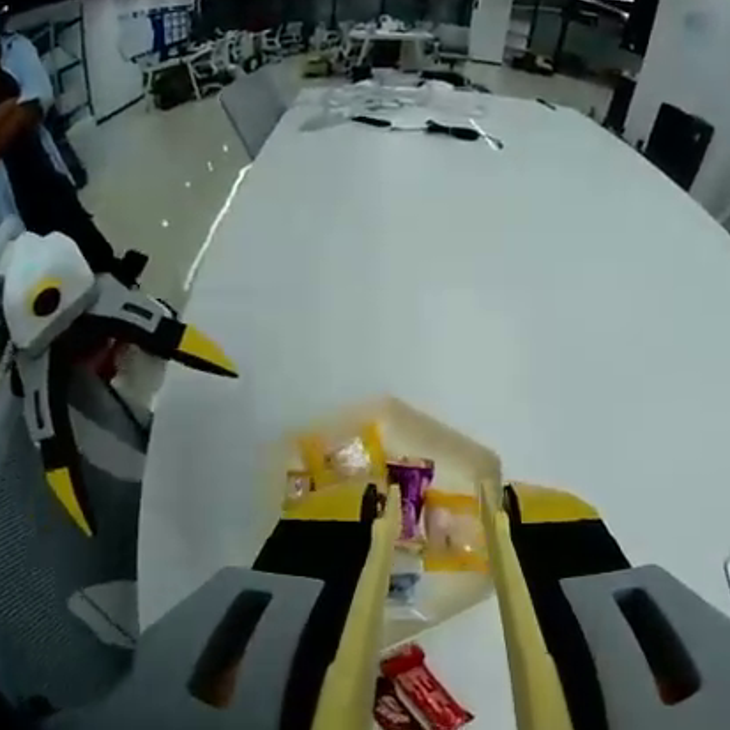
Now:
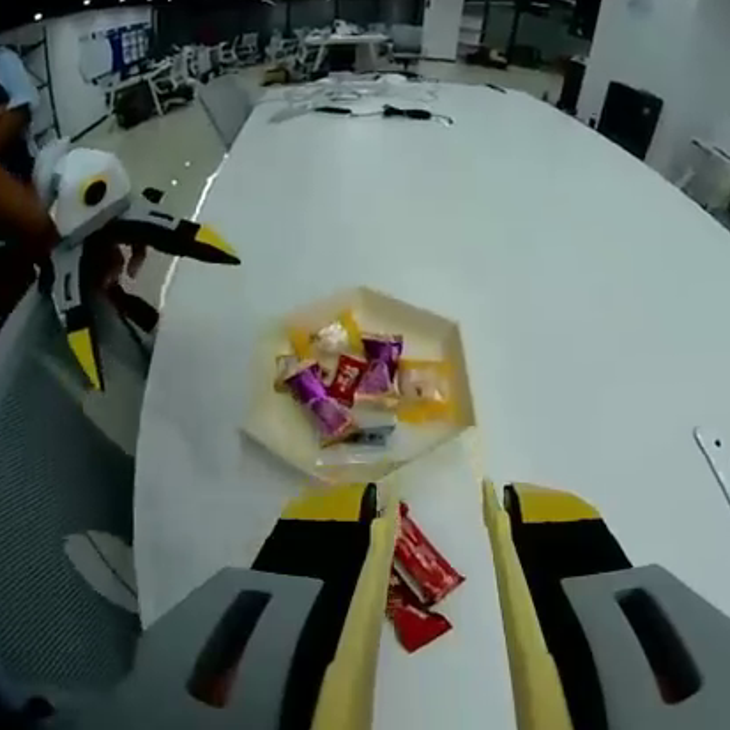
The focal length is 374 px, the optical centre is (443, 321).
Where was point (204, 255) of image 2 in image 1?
[193, 363]
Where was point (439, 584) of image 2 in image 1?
[447, 724]
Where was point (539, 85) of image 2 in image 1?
[587, 99]
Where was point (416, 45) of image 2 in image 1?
[462, 45]
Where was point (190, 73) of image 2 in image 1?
[231, 58]
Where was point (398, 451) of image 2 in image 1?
[422, 608]
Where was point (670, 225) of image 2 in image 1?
[729, 293]
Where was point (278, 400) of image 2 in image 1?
hidden
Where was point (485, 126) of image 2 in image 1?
[537, 153]
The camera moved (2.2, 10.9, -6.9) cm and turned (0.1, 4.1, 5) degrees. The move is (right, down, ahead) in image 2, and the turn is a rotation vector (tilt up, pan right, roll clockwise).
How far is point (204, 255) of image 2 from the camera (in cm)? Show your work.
Match in image 1: (193, 363)
Lens distortion: too large to triangulate
Depth by eye ~ 28.1 cm
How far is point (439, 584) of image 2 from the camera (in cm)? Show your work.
Match in image 1: (447, 724)
Lens distortion: too large to triangulate
Depth by eye ~ 22.0 cm
